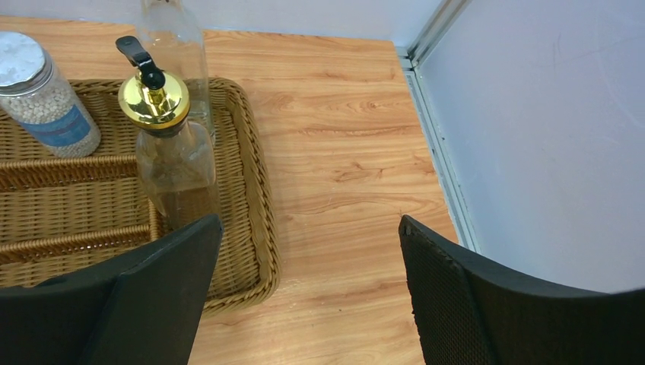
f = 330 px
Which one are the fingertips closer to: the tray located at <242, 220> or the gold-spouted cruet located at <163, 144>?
gold-spouted cruet
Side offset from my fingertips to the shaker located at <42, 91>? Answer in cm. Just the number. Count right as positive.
-24.3
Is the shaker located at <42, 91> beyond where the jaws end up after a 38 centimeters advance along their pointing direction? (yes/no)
No
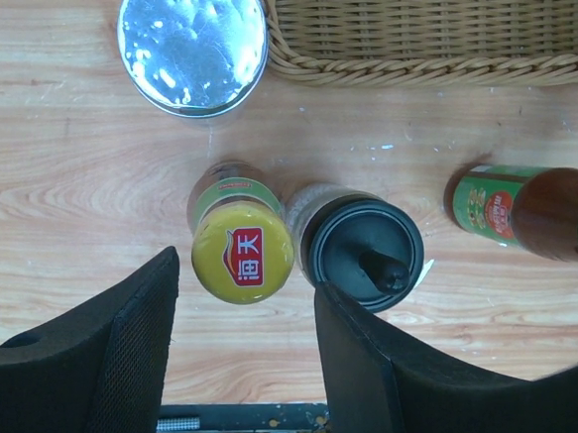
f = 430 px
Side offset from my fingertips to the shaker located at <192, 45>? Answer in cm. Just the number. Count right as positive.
-2.1
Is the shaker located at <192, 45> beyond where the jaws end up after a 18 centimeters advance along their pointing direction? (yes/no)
No
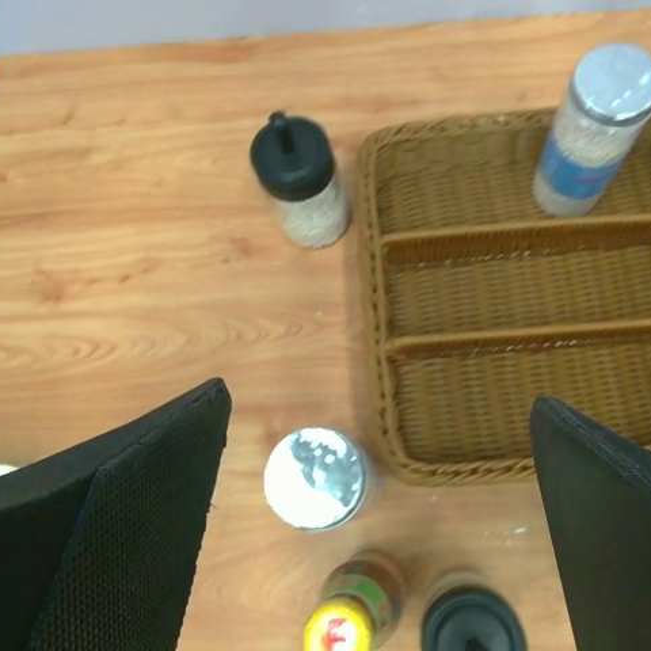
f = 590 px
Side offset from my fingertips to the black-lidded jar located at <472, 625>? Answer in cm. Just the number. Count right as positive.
+5.5
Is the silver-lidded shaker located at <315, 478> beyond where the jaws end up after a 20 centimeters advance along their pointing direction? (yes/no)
No
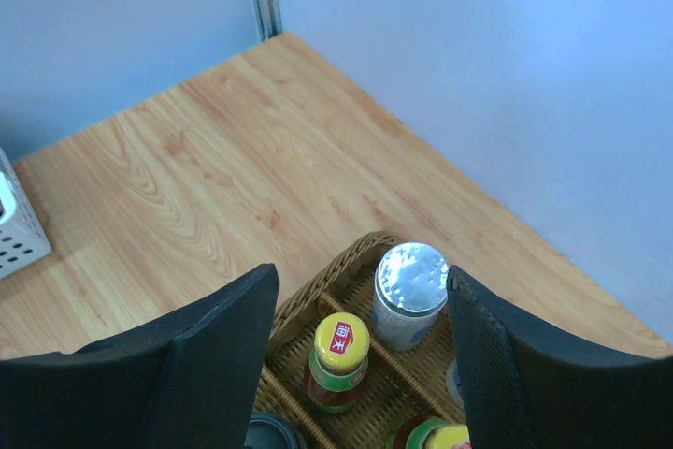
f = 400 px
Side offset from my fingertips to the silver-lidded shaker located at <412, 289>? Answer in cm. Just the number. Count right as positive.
+3.5
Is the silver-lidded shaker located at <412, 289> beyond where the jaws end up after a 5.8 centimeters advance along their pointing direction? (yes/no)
Yes
